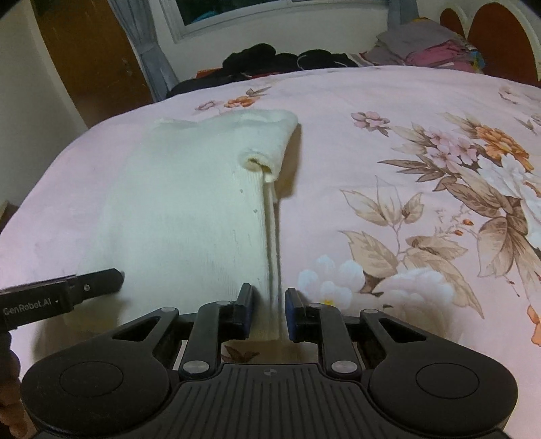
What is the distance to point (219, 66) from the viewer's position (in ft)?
4.98

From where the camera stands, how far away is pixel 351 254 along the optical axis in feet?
0.48

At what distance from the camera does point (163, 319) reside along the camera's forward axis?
78 millimetres

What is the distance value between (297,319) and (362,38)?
1994 mm

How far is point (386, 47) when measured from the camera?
3.576 feet

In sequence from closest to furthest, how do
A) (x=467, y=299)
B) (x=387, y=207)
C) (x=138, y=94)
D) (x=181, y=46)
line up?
(x=467, y=299) < (x=387, y=207) < (x=181, y=46) < (x=138, y=94)

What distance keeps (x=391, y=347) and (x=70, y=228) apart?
337 mm

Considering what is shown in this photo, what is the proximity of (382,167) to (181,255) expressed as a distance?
17.2 cm

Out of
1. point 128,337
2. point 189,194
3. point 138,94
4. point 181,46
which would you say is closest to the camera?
point 128,337

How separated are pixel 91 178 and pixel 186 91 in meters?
0.82

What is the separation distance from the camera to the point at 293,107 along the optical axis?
0.30 meters

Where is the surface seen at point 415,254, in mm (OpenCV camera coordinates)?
(93, 16, 136)

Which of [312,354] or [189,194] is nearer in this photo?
[312,354]

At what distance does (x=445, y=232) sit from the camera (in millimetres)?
139

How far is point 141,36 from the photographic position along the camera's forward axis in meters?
1.15

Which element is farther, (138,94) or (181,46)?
(138,94)

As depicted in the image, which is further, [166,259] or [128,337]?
[166,259]

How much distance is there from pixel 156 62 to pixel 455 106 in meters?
1.82

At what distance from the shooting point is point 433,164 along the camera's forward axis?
0.18 m

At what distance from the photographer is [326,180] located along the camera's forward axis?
19.5 centimetres

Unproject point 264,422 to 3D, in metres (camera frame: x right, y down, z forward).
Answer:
(-0.001, 0.038, 0.038)

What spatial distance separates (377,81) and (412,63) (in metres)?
1.04

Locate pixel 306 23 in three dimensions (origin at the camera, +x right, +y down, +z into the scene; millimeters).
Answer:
(275, -1450, 1274)
